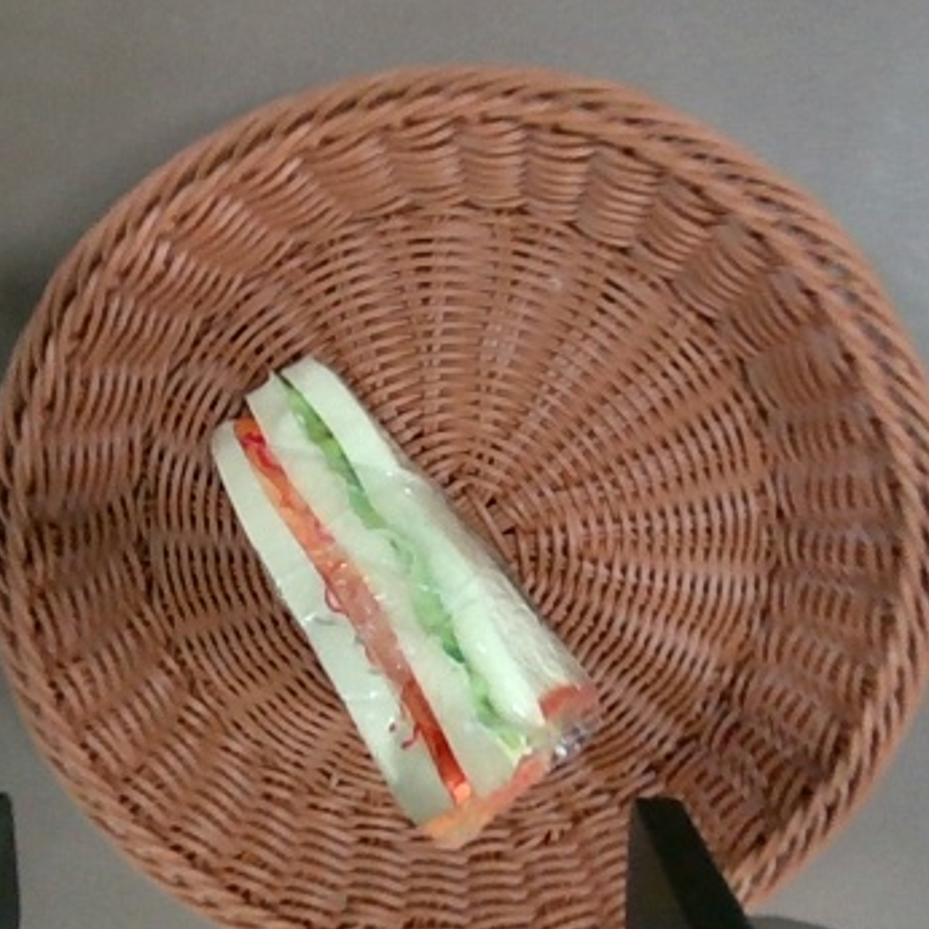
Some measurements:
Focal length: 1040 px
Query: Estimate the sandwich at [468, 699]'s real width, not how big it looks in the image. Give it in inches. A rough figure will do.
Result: 2 in
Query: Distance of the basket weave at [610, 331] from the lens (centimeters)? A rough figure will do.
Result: 34 cm
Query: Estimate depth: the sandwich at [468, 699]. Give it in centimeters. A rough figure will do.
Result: 26 cm
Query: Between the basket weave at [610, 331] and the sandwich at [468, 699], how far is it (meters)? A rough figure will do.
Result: 0.14 m
